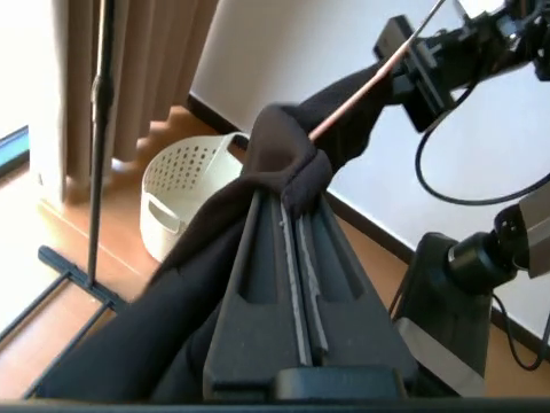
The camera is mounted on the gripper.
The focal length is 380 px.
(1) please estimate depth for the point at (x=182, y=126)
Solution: The depth is 1.791 meters.
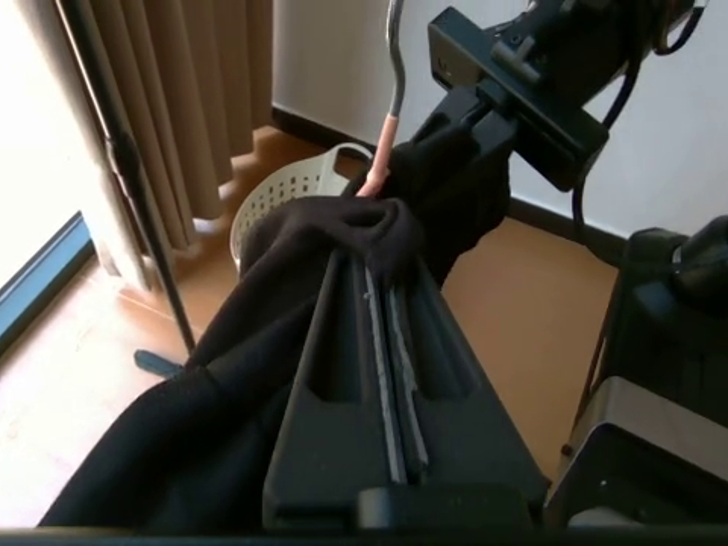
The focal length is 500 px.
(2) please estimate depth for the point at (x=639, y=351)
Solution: The depth is 0.505 meters.
